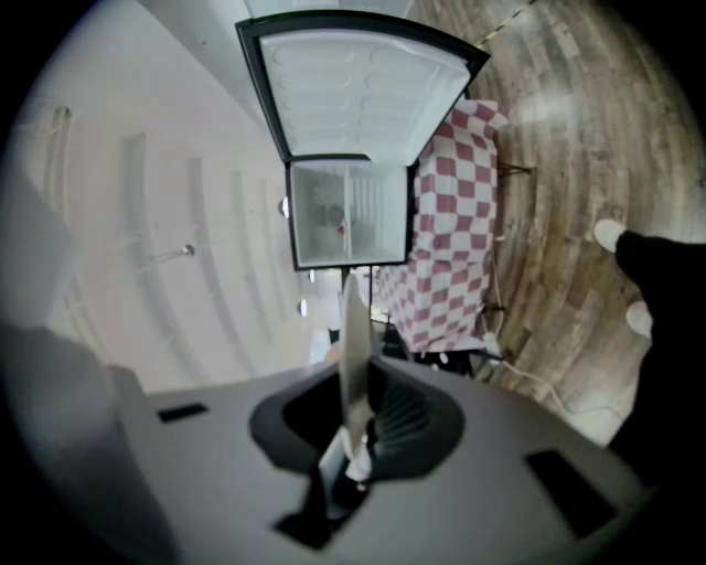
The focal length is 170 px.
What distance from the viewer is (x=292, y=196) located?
0.52 m

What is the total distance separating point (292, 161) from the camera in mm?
468

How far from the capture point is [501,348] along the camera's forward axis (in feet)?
2.90

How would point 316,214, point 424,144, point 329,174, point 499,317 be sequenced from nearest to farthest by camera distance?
point 424,144 < point 329,174 < point 316,214 < point 499,317

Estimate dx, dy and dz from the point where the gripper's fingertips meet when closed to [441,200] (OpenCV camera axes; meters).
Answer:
(0.294, -0.316, 0.382)

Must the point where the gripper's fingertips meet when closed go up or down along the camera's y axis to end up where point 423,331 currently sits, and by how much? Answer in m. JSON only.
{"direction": "down", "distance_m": 0.182}

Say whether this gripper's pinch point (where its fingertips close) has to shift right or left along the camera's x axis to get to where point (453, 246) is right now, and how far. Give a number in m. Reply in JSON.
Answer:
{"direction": "right", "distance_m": 0.370}

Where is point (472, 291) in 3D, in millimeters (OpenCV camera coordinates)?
(523, 57, 654)

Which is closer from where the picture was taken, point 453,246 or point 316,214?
point 453,246

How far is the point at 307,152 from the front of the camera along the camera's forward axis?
415 millimetres

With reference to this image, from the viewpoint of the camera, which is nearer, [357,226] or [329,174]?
[329,174]

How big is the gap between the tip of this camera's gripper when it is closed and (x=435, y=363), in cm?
108.5

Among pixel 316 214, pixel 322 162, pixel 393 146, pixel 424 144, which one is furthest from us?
pixel 316 214

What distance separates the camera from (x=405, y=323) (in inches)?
30.76

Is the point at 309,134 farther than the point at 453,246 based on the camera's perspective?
No

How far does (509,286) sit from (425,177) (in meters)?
0.91

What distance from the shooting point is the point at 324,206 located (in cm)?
73.0

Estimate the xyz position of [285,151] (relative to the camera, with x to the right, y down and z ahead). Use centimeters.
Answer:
(-20.8, -37.7, 39.8)

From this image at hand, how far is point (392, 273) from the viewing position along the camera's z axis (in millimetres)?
927

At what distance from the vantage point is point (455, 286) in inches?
24.56

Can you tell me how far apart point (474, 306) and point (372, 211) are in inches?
26.63

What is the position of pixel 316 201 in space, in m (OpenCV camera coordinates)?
(-0.183, -0.360, 0.717)

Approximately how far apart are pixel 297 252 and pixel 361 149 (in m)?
0.41

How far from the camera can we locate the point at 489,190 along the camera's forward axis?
492mm

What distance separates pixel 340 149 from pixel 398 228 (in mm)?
362

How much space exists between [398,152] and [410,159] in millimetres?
46

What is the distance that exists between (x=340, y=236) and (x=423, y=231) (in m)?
0.39
